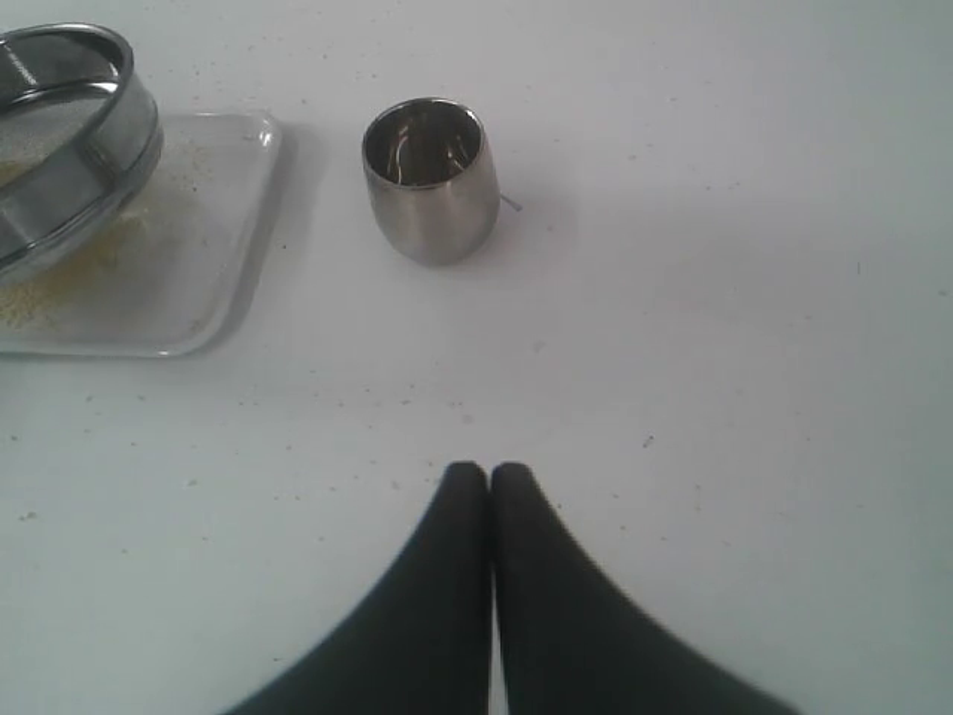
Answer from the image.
The cup — how wide is it in reality? Use cm.
7.0cm
Length of the straight line joining the steel bowl near column 61, row 189 and the cup near column 428, row 160? Use cm.
19.3cm
